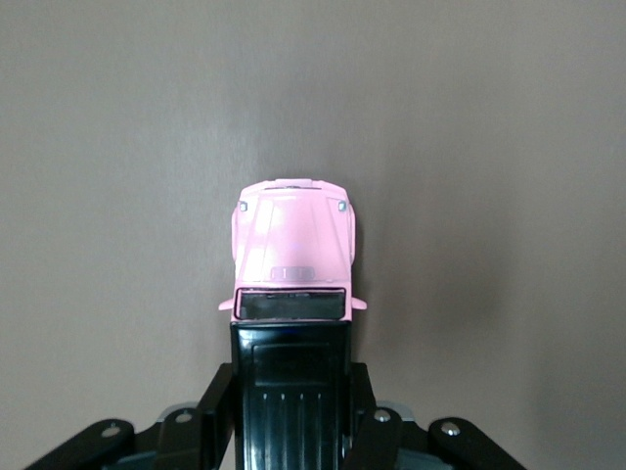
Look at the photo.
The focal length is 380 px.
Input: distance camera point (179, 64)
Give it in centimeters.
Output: 18.2 cm
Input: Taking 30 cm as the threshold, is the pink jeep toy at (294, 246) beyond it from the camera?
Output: no
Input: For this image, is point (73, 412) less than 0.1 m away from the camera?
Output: no
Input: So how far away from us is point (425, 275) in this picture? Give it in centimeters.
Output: 18.9 cm
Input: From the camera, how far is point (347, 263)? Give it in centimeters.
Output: 15.5 cm
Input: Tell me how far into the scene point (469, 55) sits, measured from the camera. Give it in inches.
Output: 7.2 in
